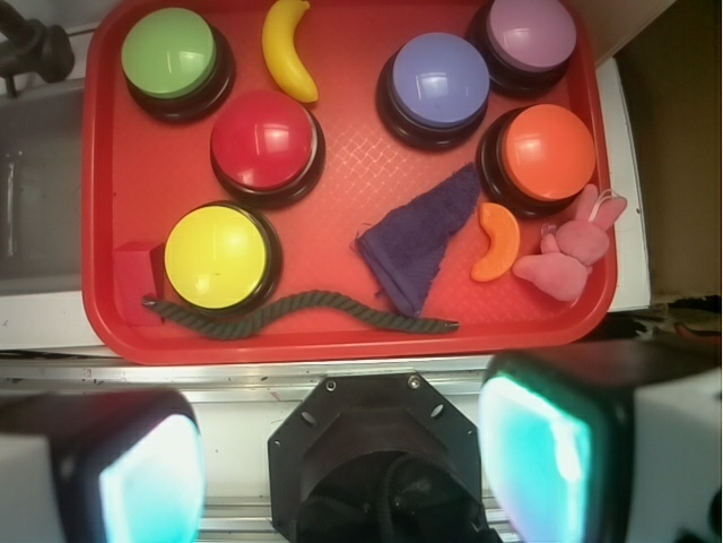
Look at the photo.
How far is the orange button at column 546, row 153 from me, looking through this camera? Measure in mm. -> Roughly 259 mm
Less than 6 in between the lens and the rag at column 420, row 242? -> No
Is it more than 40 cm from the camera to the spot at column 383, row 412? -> No
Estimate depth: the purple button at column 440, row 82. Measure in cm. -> Roughly 25.9 cm
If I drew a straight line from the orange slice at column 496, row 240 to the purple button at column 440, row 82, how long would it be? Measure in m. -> Roughly 0.122 m
